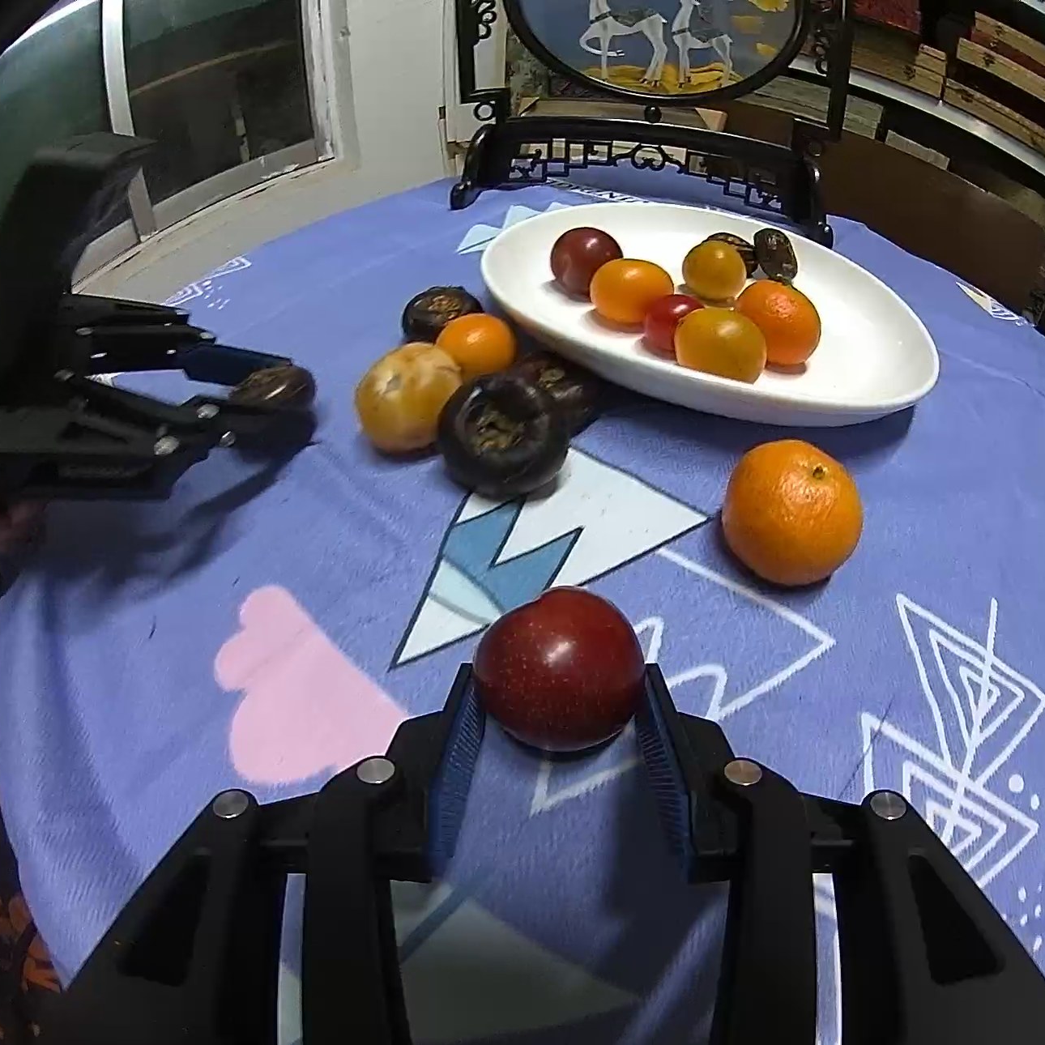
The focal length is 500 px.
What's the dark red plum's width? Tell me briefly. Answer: Close to 3.7 centimetres.
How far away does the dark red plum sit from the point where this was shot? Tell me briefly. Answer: 10.1 centimetres from the camera.
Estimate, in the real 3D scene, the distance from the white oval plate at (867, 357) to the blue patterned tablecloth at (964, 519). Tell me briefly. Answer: Around 11.0 centimetres, point to point.
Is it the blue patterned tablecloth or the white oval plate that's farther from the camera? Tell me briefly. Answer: The farther one is the white oval plate.
